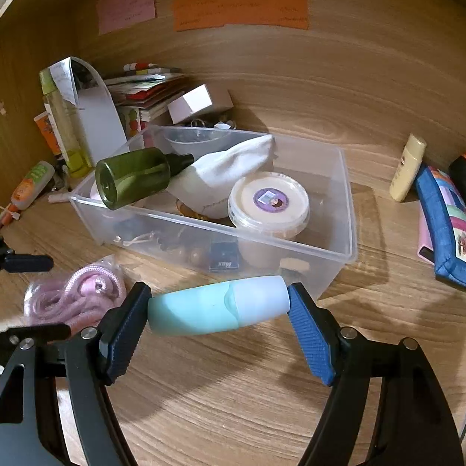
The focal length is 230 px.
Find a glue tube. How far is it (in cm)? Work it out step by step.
Location: (232, 304)
Endpoints: (214, 283), (222, 331)
Size in pixels = √((222 - 214)² + (331 - 283)²) = 49 px
Actual size ≈ 2.3 cm
Depth = focal length × actual size / size in pixels = 230 × 2.3 / 49 = 10.8 cm
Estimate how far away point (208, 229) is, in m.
0.155
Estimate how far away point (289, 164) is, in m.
0.262
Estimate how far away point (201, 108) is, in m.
0.277
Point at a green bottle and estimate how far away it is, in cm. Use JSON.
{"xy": [130, 176], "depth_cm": 15.6}
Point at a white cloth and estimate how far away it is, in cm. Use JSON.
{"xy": [205, 185], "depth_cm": 19.7}
